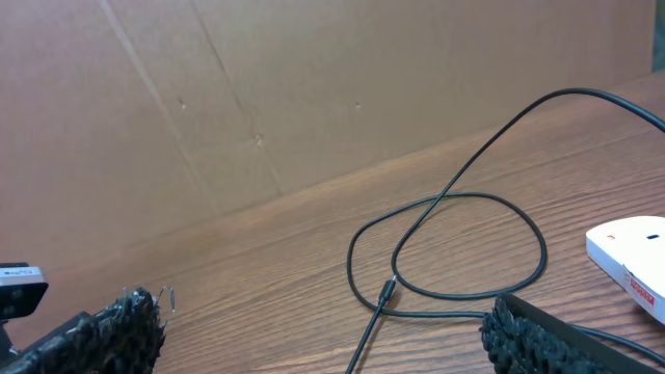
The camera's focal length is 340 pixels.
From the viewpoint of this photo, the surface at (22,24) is 55.7 cm away.
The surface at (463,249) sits 36.3 cm from the camera.
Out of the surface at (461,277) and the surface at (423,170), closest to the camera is the surface at (461,277).
